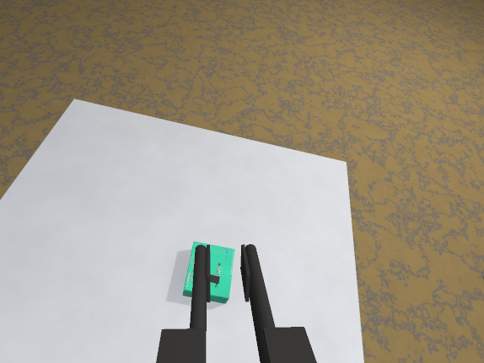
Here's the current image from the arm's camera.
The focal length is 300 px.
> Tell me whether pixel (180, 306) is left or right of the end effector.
The side of the gripper that pixel (180, 306) is on is the left.
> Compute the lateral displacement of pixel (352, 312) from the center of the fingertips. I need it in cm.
Laterally, pixel (352, 312) lies away from the gripper tips by 18.1 centimetres to the right.
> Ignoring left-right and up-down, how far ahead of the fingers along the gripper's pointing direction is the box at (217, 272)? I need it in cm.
Along the tool axis, the box sits beyond the tool tip by 15.8 centimetres.
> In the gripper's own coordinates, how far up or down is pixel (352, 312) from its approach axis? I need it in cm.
From the hand camera's perspective, pixel (352, 312) is offset from the gripper centerline by 20.8 centimetres down.
